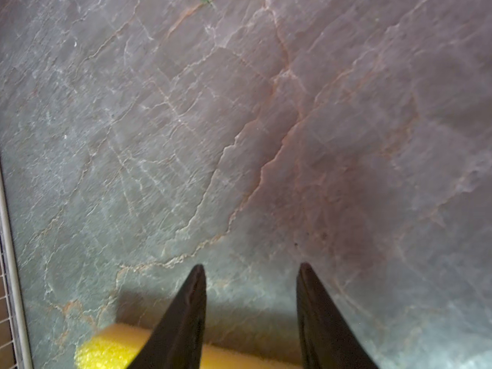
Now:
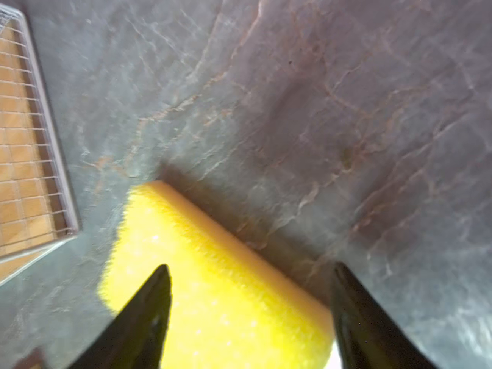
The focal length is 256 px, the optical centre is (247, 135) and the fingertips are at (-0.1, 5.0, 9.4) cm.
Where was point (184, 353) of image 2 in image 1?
out of view
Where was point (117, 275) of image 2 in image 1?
out of view
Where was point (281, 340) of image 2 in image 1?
out of view
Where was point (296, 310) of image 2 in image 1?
out of view
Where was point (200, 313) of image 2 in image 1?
out of view
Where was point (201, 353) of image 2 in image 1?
out of view
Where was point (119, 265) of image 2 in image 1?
out of view
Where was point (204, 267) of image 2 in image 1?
out of view
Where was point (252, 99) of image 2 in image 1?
[252, 276]
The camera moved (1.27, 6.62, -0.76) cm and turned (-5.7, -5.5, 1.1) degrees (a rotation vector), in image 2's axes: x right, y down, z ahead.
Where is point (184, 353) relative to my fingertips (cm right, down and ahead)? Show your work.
Same point in image 1: out of view, so can't triangulate
Depth ~ 11.6 cm
Right of the camera ~ -2.8 cm
Down from the camera ~ 9.3 cm
Offset = (right, down, depth) - fingertips = (-2.8, 9.3, 11.6) - (-0.1, 5.0, 9.4) = (-2.7, 4.3, 2.2) cm
Between the fingers? no
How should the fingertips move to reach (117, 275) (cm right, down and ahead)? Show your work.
Same point in image 1: out of view, so can't triangulate
Depth ~ 14.1 cm
Right of the camera ~ -7.1 cm
Down from the camera ~ 7.2 cm
Offset = (right, down, depth) - fingertips = (-7.1, 7.2, 14.1) - (-0.1, 5.0, 9.4) = (-7.0, 2.2, 4.7) cm
Between the fingers? no
